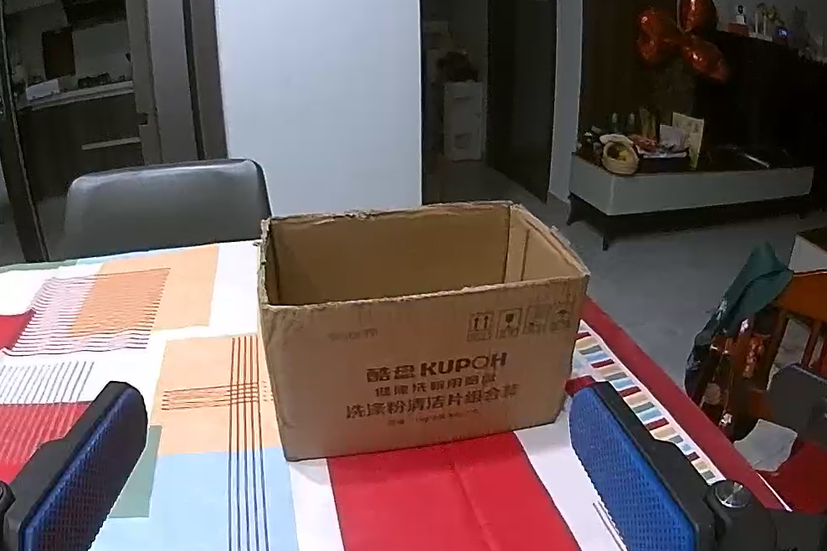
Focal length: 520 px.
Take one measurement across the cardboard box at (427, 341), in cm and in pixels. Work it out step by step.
Physical size ≈ 20.3 cm
Edge pixels: (417, 208), (435, 441)
Size in pixels = √((435 − 417)² + (441 − 208)²) = 234 px
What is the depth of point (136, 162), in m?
3.26
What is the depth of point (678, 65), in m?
2.28
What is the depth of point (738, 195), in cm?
236.5
